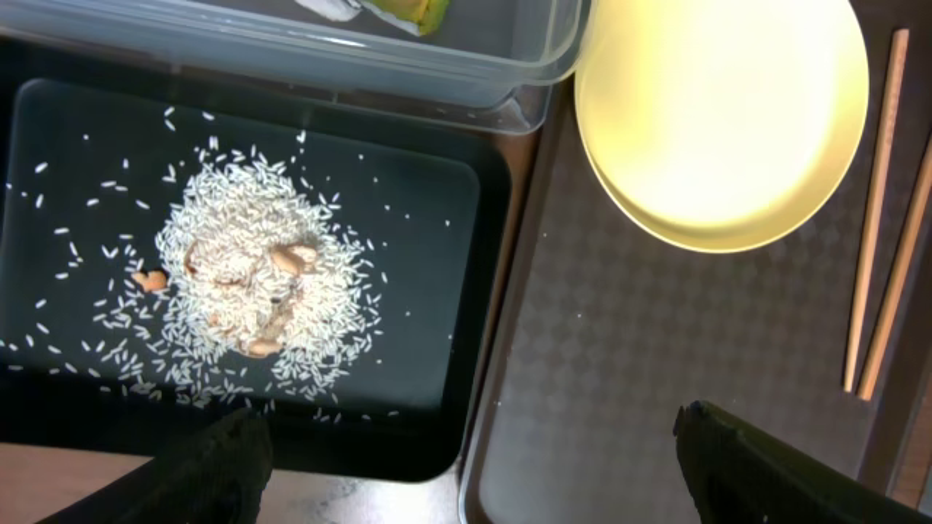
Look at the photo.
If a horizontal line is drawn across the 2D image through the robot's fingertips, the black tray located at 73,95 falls above it.
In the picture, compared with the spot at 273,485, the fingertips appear higher.
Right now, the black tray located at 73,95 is 283mm from the gripper tips.
